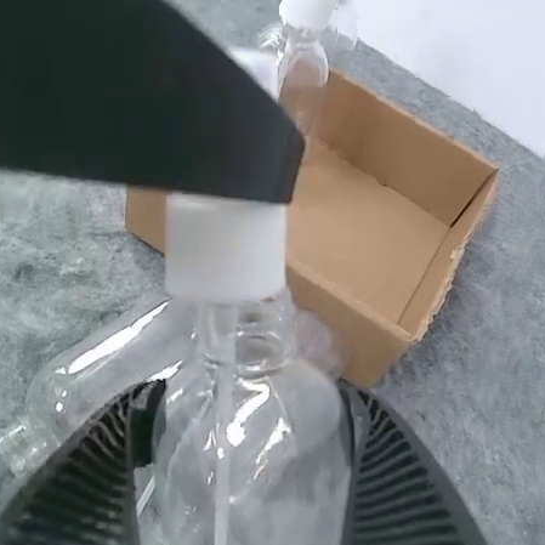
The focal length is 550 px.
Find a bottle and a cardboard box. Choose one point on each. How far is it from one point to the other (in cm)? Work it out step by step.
Bottle: at (253, 437), depth ≈ 11.9 cm
Cardboard box: at (393, 197), depth ≈ 41.4 cm
Difference in the image plane ≈ 14.5 cm
Depth difference = 41.4 - 11.9 = 29.5 cm
Total distance = √(difference in the image plane² + depth difference²) = √(14.5² + 29.5²) = 32.9 cm
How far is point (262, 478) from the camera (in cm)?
11.8
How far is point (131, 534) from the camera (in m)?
0.090
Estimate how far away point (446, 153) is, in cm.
37.8
